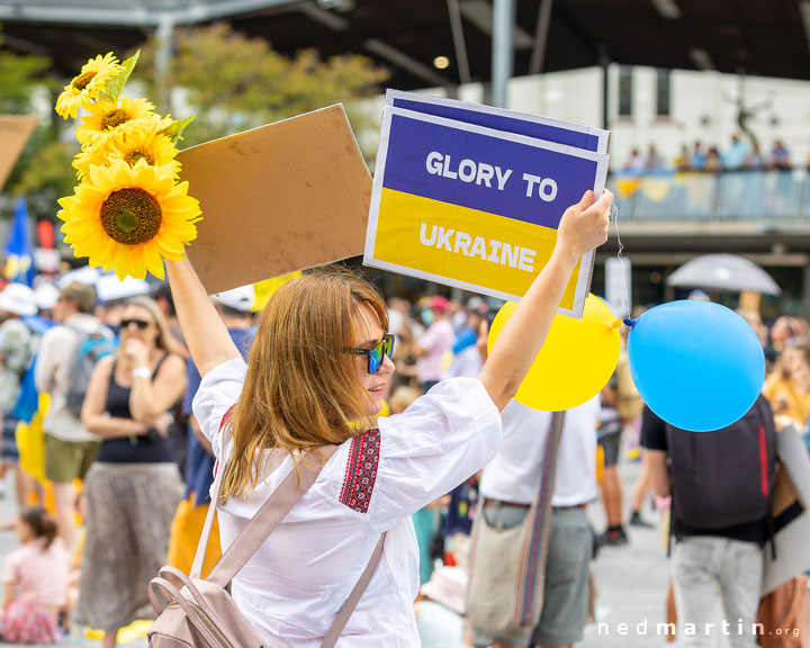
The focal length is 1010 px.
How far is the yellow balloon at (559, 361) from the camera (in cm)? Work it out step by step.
Edge pixels: (487, 347), (620, 347)
True span: about 33.1 cm
Apparent span = 620 - 487 = 133 px
Depth = focal length * true span / apparent span = 1010 * 33.1 / 133 = 251.4 cm
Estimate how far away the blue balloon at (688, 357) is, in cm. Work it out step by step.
Edge pixels: (629, 363), (765, 363)
True span: about 29.8 cm
Apparent span = 765 - 629 = 136 px
Depth = focal length * true span / apparent span = 1010 * 29.8 / 136 = 221.3 cm
